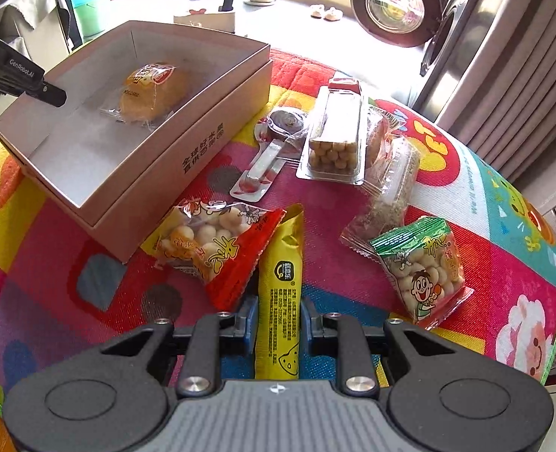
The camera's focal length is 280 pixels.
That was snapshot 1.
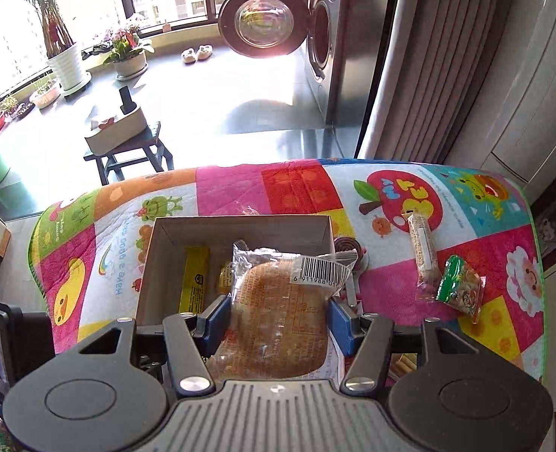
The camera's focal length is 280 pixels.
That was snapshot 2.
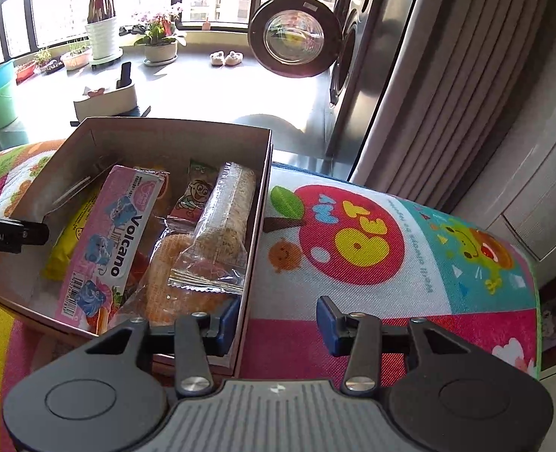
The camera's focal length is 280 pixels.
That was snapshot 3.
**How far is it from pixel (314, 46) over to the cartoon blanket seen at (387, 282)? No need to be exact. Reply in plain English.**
Going straight from pixel (314, 46) to the cartoon blanket seen at (387, 282) covers 1.44 m.

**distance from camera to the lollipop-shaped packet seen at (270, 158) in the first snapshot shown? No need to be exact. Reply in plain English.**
The lollipop-shaped packet seen at (270, 158) in the first snapshot shown is at a depth of 0.22 m.

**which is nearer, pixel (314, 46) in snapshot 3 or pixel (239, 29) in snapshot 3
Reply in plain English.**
Comparing pixel (314, 46) in snapshot 3 with pixel (239, 29) in snapshot 3, the nearer to the camera is pixel (314, 46) in snapshot 3.

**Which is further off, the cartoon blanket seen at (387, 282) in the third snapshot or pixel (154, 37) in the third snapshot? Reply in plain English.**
Ranking the cartoon blanket seen at (387, 282) in the third snapshot and pixel (154, 37) in the third snapshot by depth, the farther comes out as pixel (154, 37) in the third snapshot.

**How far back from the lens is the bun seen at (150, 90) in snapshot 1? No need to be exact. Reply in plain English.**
The bun seen at (150, 90) in snapshot 1 appears at a camera distance of 0.21 m.

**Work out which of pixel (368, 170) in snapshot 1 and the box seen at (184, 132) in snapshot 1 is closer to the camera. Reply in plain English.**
Weighing pixel (368, 170) in snapshot 1 against the box seen at (184, 132) in snapshot 1 for camera distance, the nearer is the box seen at (184, 132) in snapshot 1.

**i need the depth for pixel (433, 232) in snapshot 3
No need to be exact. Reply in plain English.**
The camera is separated from pixel (433, 232) in snapshot 3 by 0.29 m.

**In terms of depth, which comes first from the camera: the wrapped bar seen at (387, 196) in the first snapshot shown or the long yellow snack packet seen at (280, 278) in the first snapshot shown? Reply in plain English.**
Comparing the wrapped bar seen at (387, 196) in the first snapshot shown and the long yellow snack packet seen at (280, 278) in the first snapshot shown, the smaller distance from the camera belongs to the long yellow snack packet.

